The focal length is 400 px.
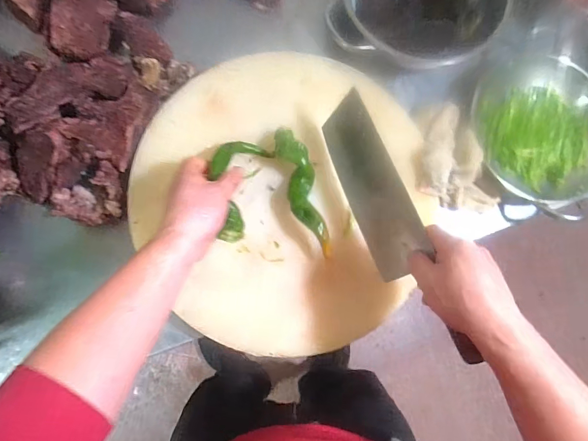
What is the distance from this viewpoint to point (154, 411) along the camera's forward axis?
4.192 feet

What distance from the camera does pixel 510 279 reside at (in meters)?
1.465

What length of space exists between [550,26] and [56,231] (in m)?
0.793

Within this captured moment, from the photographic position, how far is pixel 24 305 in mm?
556

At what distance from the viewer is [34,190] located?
542mm

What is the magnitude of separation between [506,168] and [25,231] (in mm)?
709

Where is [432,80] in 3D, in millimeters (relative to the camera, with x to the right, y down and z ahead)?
(210, -214, 608)

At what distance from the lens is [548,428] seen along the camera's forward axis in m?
0.320

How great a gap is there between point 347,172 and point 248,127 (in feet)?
0.503

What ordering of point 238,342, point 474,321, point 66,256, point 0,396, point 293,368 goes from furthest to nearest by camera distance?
point 293,368, point 66,256, point 238,342, point 474,321, point 0,396

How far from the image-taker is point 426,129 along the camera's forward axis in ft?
1.932

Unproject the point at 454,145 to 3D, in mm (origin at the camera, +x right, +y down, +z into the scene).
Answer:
(230, -107, 573)

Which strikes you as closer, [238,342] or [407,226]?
[407,226]

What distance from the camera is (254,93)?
1.842 ft

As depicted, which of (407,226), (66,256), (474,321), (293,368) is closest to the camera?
(474,321)

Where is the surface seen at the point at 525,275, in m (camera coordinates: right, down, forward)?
(0.834, 0.197, 1.448)

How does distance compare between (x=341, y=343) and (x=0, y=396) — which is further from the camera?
(x=341, y=343)

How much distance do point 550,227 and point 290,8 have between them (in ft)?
4.171

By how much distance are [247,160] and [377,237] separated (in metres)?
0.205

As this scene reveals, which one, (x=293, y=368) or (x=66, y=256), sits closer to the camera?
(x=66, y=256)

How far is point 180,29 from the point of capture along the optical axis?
63.1cm

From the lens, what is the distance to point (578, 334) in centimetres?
144.8

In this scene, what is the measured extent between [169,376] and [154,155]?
98.5cm
